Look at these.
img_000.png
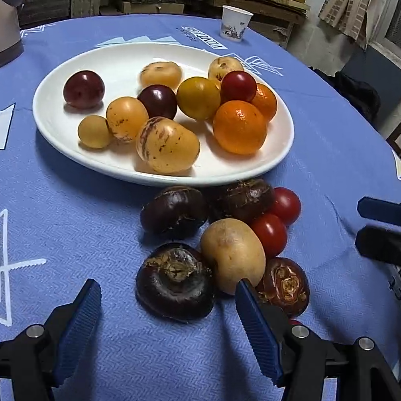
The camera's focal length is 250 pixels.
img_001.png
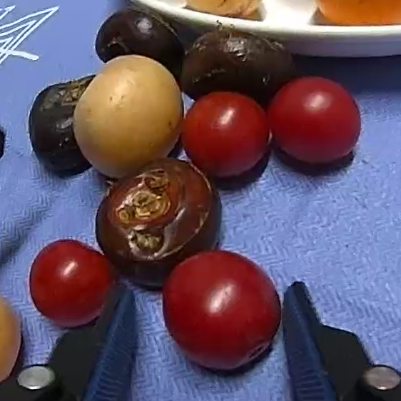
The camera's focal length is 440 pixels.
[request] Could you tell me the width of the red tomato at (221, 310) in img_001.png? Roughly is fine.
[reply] about 3 cm
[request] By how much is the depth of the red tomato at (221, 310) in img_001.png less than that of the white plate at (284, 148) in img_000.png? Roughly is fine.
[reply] 8 cm
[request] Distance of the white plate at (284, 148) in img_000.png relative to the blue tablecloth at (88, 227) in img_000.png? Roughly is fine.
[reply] about 17 cm
